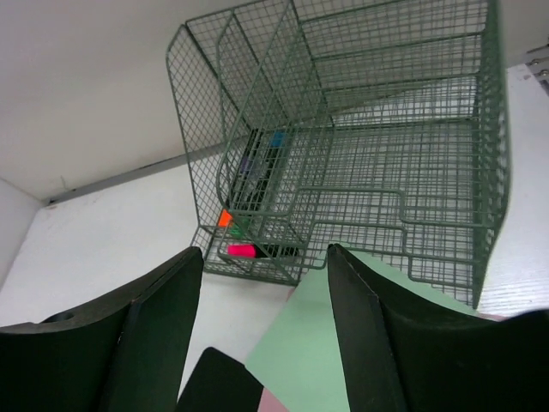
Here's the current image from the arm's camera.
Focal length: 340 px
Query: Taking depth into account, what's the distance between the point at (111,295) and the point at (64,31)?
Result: Approximately 60.6 centimetres
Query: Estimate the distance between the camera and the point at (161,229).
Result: Approximately 64.9 centimetres
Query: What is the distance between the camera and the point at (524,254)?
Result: Approximately 39.6 centimetres
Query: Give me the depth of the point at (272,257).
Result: Approximately 45.0 centimetres
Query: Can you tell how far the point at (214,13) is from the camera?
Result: Approximately 48.7 centimetres
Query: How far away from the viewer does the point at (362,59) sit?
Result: Approximately 51.4 centimetres
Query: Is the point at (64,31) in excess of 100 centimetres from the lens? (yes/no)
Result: No
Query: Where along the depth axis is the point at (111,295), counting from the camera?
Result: Approximately 9.1 centimetres
